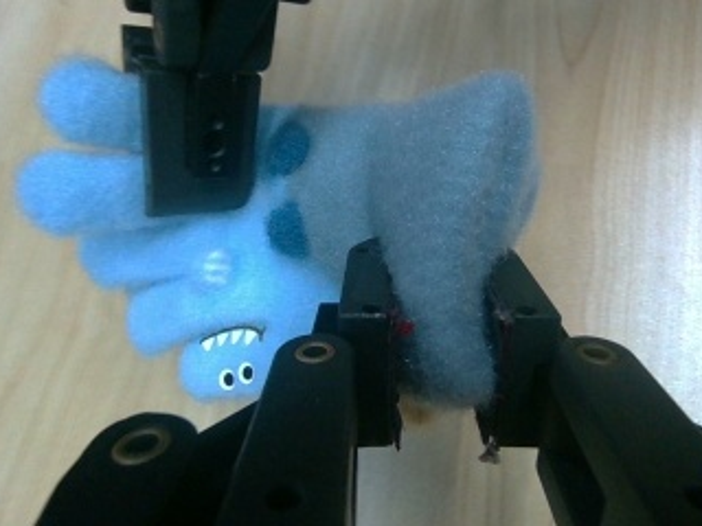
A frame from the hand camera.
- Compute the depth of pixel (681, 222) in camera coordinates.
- I'd estimate 14.1 cm.
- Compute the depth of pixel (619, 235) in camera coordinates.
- I'd estimate 14.6 cm.
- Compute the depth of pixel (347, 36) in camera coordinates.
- I'd estimate 20.7 cm.
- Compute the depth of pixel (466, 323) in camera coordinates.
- I'd estimate 7.8 cm.
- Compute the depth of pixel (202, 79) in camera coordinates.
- I'd estimate 11.0 cm.
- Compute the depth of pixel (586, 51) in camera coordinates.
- I'd estimate 16.6 cm.
